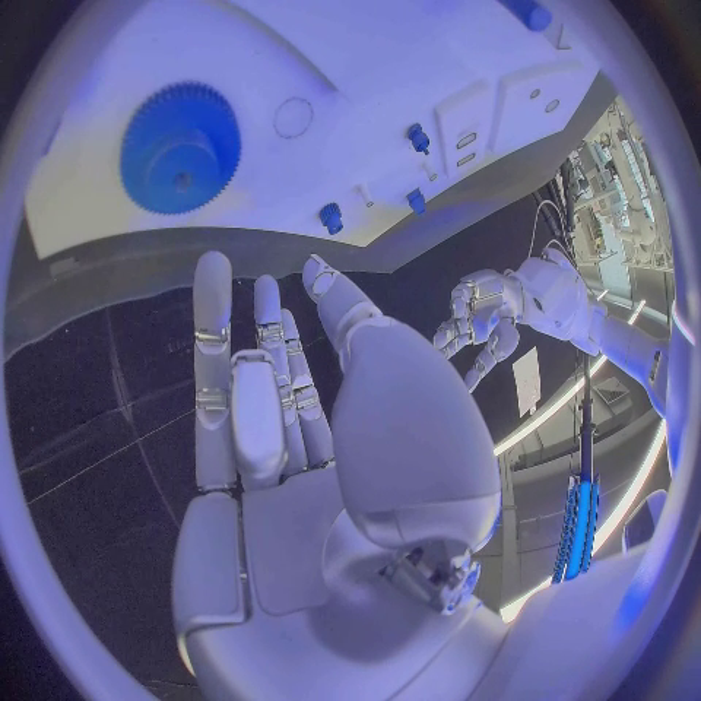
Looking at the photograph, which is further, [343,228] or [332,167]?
[343,228]

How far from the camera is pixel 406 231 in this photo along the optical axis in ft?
1.225

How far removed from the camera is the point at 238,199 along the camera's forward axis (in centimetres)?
12.0

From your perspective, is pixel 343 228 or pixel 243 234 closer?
pixel 243 234

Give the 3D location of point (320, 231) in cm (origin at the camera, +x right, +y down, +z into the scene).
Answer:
(-2.9, -11.8, 22.8)

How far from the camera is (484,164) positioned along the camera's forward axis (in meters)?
0.192

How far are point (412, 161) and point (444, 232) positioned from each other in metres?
0.437

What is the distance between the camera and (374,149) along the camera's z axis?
0.435 feet

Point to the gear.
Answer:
[180, 146]

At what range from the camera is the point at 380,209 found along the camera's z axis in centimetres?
24.0

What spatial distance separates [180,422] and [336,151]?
0.726m

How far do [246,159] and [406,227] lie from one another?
32.6 cm

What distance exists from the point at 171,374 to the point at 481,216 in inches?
42.41

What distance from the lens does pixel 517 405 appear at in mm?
945

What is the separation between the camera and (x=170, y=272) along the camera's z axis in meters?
0.140

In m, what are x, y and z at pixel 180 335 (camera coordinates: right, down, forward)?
(-0.556, -0.039, 0.536)

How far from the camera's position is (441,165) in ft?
0.592

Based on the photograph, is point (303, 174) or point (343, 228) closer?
point (303, 174)
